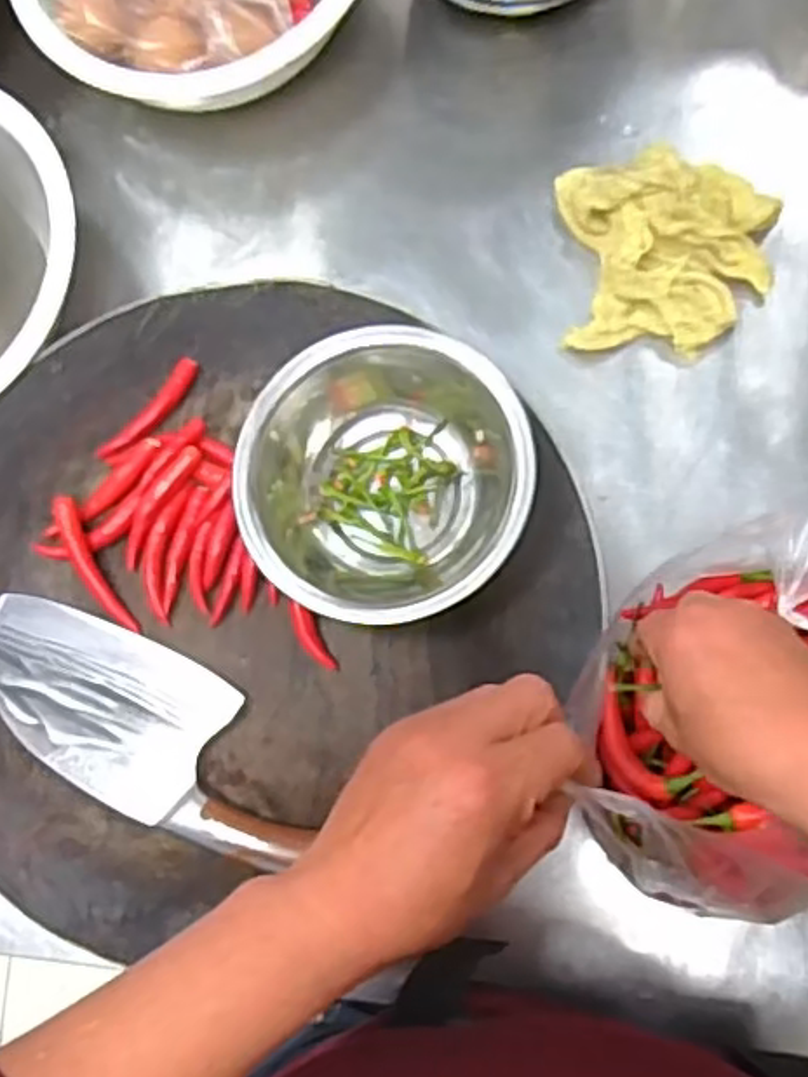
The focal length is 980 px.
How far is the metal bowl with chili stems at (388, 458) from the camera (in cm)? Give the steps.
Edges: (231, 475), (538, 475)
Actual span ≈ 17.2 cm
Span in pixels = 538 − 231 = 307 px
Depth = focal length × actual span / span in pixels = 980 × 17.2 / 307 = 54.9 cm
